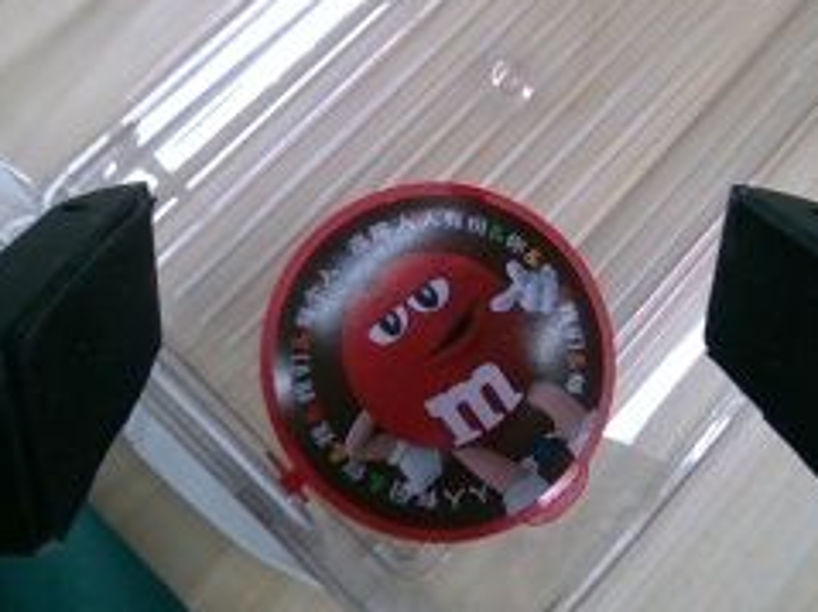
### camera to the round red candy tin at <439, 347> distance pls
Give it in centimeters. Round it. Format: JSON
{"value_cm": 13}

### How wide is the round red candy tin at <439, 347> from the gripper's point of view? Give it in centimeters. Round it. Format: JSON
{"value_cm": 6}

